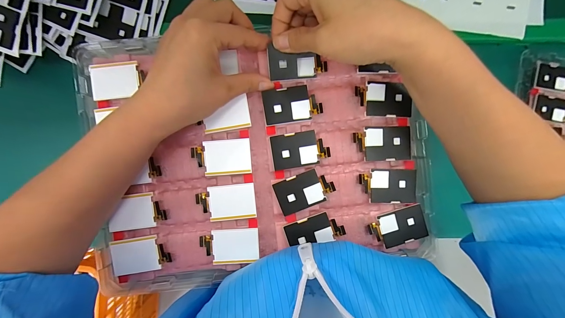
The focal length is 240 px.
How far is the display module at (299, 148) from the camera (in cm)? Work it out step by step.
Edges: (272, 157), (329, 148)
True size ≈ 5.9 cm
Size in pixels = √((329 − 272)² + (157 − 148)²) = 58 px
Distance = focal length × true size / size in pixels = 240 × 5.9 / 58 = 24.4 cm
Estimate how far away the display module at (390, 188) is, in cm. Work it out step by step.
Edges: (358, 183), (416, 183)
True size ≈ 5.9 cm
Size in pixels = 416 − 358 = 58 px
Distance = focal length × true size / size in pixels = 240 × 5.9 / 58 = 24.4 cm
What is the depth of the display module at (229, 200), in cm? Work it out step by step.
Edges: (197, 204), (255, 198)
True size ≈ 5.9 cm
Size in pixels = √((255 − 197)² + (204 − 198)²) = 58 px
Distance = focal length × true size / size in pixels = 240 × 5.9 / 58 = 24.4 cm
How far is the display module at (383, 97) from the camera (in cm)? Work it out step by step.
Edges: (355, 95), (410, 97)
True size ≈ 5.6 cm
Size in pixels = √((410 − 355)² + (97 − 95)²) = 55 px
Distance = focal length × true size / size in pixels = 240 × 5.6 / 55 = 24.4 cm
